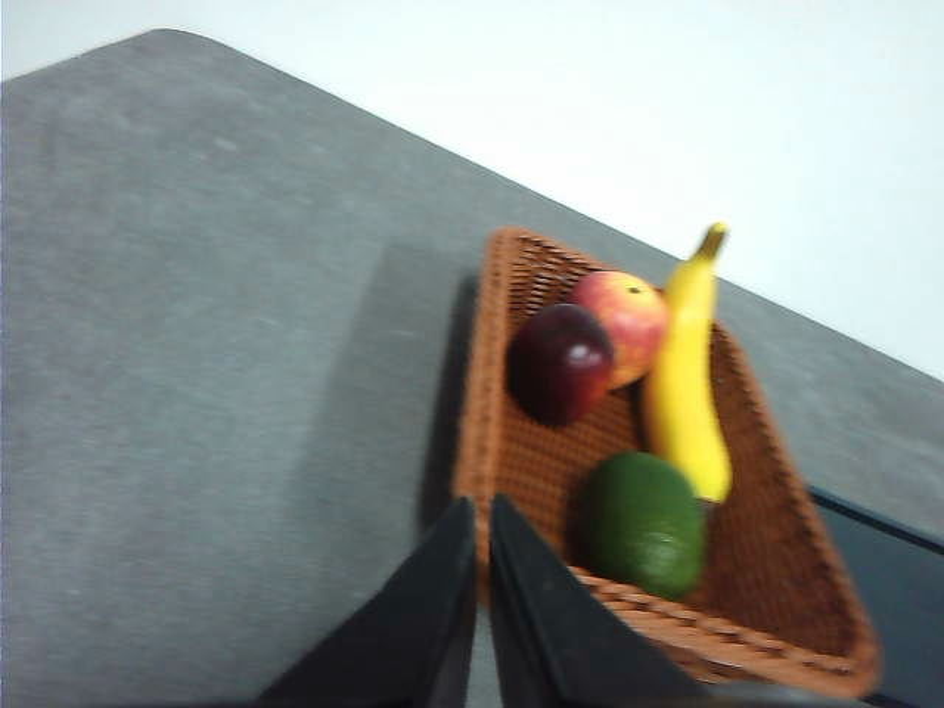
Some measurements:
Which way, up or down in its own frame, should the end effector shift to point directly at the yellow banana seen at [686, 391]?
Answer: For pointing at the yellow banana seen at [686, 391], the required vertical shift in the tool frame is down.
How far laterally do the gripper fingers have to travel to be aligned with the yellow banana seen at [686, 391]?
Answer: The lateral offset of the yellow banana seen at [686, 391] from the gripper fingertips is 5 in to the right.
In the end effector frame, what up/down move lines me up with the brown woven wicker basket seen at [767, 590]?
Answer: In the wrist view, the vertical jog that puts the tool tip in line with the brown woven wicker basket seen at [767, 590] is 6 in down.
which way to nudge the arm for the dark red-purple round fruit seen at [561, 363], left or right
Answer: Measured against the claw, the dark red-purple round fruit seen at [561, 363] lies right.
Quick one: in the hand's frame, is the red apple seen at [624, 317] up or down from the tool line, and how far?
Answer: The TCP, moving up or down in the end effector's frame to center on the red apple seen at [624, 317], needs to go 2 in down.
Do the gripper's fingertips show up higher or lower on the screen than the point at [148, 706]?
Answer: The gripper's fingertips are higher in the photo.
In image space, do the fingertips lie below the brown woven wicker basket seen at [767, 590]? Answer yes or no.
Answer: No.
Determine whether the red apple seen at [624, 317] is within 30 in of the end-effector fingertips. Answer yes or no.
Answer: yes
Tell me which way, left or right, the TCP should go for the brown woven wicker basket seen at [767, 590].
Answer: From the hand's current position, the brown woven wicker basket seen at [767, 590] is to the right.
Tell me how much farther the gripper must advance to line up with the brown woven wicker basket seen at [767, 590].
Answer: In the pointing direction, the distance still to close between the jaws and the brown woven wicker basket seen at [767, 590] is 6 in.
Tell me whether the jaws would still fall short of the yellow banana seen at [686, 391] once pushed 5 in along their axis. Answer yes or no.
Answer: yes
